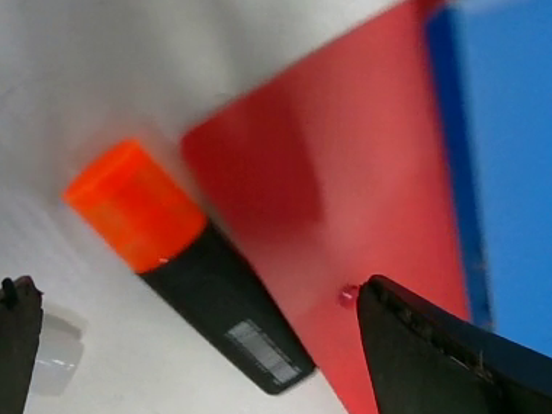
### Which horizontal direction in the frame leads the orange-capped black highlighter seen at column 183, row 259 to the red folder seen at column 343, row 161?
right

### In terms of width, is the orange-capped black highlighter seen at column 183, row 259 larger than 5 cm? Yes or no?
No

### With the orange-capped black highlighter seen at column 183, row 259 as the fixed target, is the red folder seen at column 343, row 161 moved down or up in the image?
down

